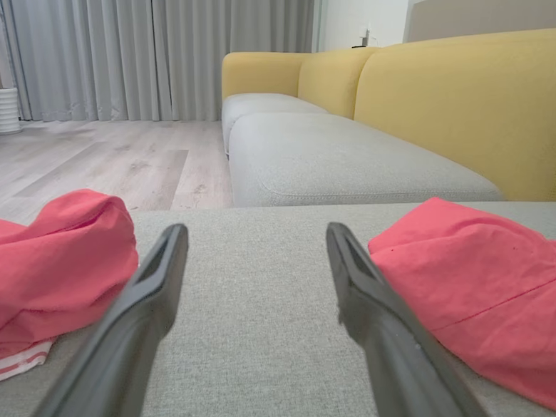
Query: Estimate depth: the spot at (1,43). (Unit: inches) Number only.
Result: 120.2
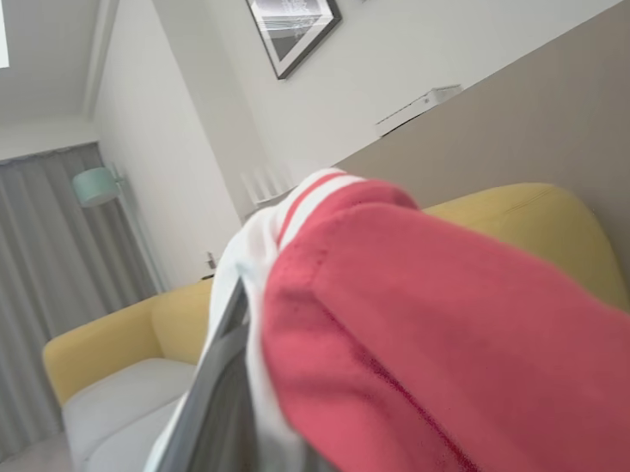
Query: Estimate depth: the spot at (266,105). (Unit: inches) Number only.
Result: 74.0
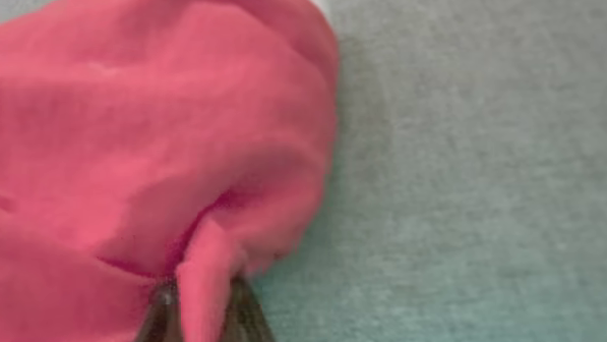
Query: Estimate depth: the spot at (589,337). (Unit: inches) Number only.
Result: 3.7
